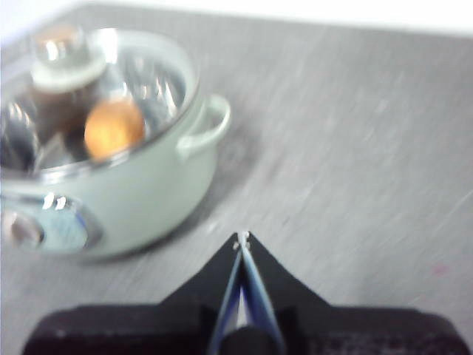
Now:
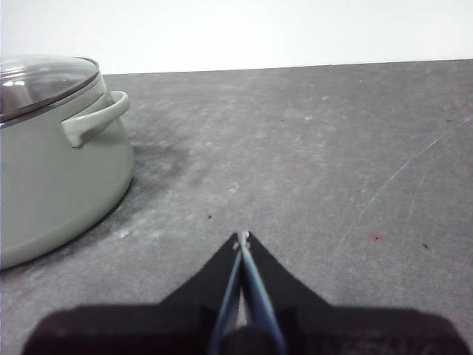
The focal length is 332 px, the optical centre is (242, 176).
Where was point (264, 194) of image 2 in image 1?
[337, 200]
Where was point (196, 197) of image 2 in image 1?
[273, 194]
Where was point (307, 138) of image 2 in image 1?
[381, 134]
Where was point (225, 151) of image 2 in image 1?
[297, 140]
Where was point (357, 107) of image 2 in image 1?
[435, 96]
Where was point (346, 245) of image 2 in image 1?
[415, 270]
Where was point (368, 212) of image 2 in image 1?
[438, 237]
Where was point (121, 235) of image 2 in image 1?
[210, 228]
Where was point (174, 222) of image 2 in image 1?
[256, 221]
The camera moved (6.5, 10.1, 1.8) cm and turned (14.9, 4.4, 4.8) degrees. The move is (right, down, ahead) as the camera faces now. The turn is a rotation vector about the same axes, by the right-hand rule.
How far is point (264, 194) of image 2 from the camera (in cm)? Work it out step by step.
In image 1: (337, 200)
Lens distortion: small
Without the rotation = (337, 200) rotated by (-14.9, -4.4, -4.8) degrees = (319, 282)
Parallax in y = 282 - 194 = 88 px
Pixels from centre = 282 - 176 = 106 px
Depth = (focal length · move down - pixels from centre · move ahead) / parallax = (332 · 10.1 - 106 · 1.8) / 88 = (3353.2 - 190.8) / 88 = 3162.4 / 88 = 35.9 cm
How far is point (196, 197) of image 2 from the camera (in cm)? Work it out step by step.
In image 1: (273, 194)
Lens distortion: small
Without the rotation = (273, 194) rotated by (-14.9, -4.4, -4.8) degrees = (253, 282)
Parallax in y = 282 - 197 = 85 px
Pixels from centre = 282 - 176 = 106 px
Depth = (focal length · move down - pixels from centre · move ahead) / parallax = (332 · 10.1 - 106 · 1.8) / 85 = (3353.2 - 190.8) / 85 = 3162.4 / 85 = 37.2 cm
